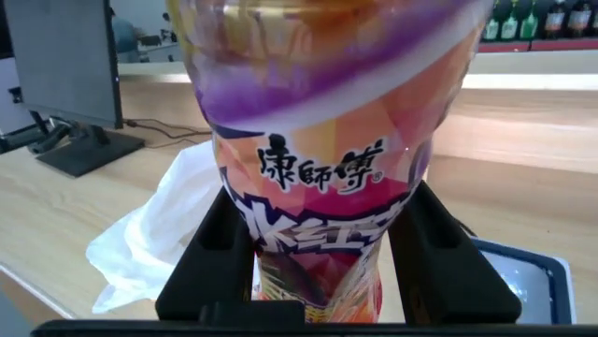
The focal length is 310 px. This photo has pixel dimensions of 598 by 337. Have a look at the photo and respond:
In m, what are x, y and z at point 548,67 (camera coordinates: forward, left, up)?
(0.384, -0.314, 0.128)

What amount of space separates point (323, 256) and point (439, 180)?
0.441 meters

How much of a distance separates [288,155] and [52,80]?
2.862 feet

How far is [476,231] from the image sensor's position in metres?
0.369

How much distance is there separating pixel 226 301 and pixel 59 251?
0.504 meters

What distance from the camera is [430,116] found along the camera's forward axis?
0.061 meters

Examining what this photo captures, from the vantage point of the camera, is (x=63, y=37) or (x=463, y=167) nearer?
(x=463, y=167)

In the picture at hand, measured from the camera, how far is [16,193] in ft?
2.036

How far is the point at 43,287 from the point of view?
0.376 m

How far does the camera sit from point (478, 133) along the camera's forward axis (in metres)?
0.495

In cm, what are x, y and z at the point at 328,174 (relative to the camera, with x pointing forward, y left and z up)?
(6.3, -0.6, -0.1)

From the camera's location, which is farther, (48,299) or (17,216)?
(17,216)

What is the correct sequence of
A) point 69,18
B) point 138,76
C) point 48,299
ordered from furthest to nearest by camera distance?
1. point 138,76
2. point 69,18
3. point 48,299

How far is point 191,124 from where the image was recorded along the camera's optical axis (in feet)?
2.784

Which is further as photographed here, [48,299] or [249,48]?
[48,299]

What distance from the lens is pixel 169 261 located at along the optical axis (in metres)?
0.357

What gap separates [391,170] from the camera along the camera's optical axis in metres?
0.066

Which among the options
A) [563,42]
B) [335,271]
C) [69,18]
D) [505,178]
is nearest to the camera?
[335,271]

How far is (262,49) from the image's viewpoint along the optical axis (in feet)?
0.159

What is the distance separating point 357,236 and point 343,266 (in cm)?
1.4

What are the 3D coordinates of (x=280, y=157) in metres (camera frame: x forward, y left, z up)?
(0.061, 0.004, 0.002)

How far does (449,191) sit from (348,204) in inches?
16.92
